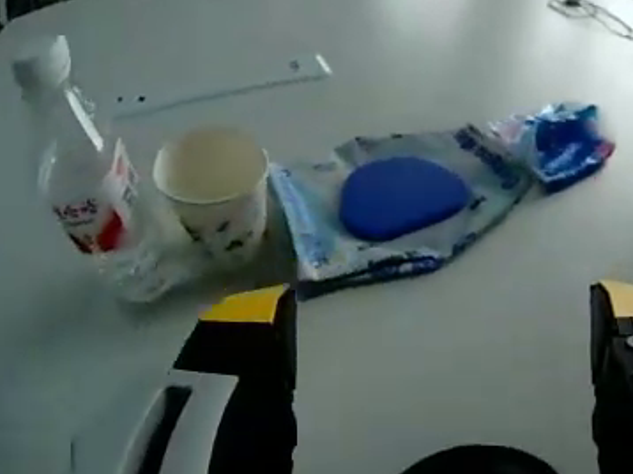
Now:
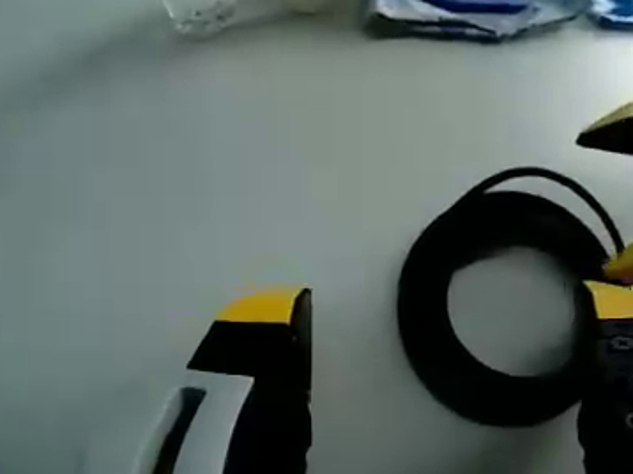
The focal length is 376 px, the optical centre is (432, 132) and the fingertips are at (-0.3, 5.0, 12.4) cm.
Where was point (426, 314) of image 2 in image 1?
out of view
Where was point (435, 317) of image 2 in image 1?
out of view
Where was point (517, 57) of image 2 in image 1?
[456, 280]
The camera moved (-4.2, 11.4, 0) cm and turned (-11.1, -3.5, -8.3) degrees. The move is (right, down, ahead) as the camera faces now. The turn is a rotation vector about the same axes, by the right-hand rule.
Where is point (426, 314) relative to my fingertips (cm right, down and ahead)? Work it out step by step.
Same point in image 1: out of view, so can't triangulate
Estimated depth: about 13.3 cm
Right of the camera: about -0.2 cm
Down from the camera: about 7.0 cm
From the fingertips = (right, down, depth) - fingertips = (-0.2, 7.0, 13.3) - (-0.3, 5.0, 12.4) = (0.1, 2.0, 0.9) cm
Between the fingers? no
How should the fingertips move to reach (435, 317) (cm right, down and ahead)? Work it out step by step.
Same point in image 1: out of view, so can't triangulate
Estimated depth: about 13.4 cm
Right of the camera: about 0.1 cm
Down from the camera: about 7.2 cm
From the fingertips = (right, down, depth) - fingertips = (0.1, 7.2, 13.4) - (-0.3, 5.0, 12.4) = (0.4, 2.2, 1.0) cm
Between the fingers? no
